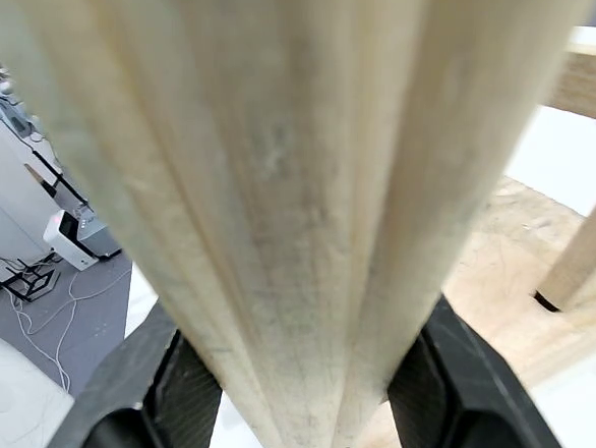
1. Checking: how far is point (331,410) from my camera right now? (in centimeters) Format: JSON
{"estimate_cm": 7.5}
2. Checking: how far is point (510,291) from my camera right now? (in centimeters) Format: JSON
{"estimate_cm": 18.5}
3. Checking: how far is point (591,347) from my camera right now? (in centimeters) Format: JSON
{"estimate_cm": 16.5}
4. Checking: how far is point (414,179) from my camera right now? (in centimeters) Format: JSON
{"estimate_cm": 3.7}
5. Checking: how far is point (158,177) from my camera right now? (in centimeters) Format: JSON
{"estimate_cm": 3.7}
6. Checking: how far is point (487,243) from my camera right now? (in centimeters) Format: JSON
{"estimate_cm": 22.5}
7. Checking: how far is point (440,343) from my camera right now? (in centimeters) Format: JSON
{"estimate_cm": 5.7}
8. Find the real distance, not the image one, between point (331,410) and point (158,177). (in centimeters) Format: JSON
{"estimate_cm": 6.9}
